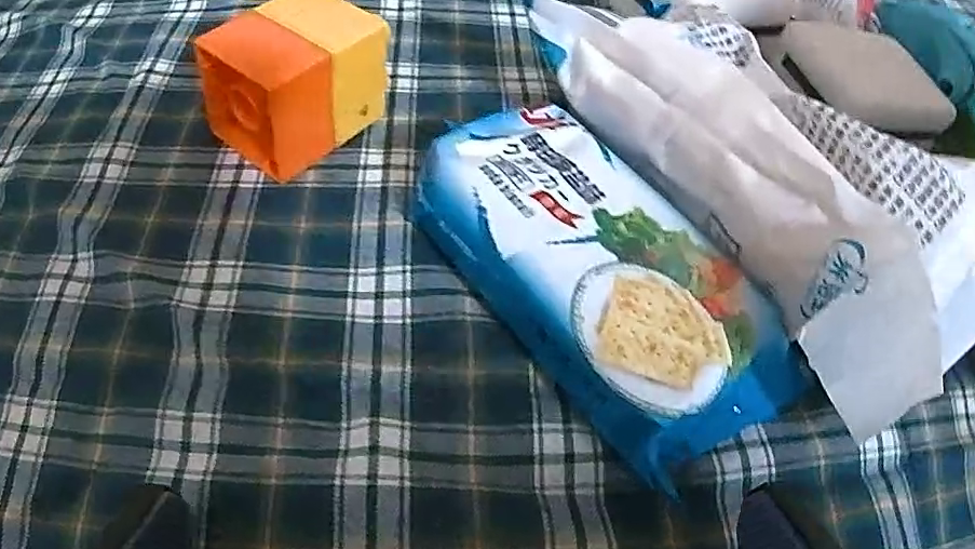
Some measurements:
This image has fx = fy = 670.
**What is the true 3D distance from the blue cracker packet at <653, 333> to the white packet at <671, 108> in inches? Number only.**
2.1

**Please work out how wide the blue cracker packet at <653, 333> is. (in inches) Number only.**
1.7

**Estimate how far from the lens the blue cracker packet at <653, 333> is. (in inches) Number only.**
4.7

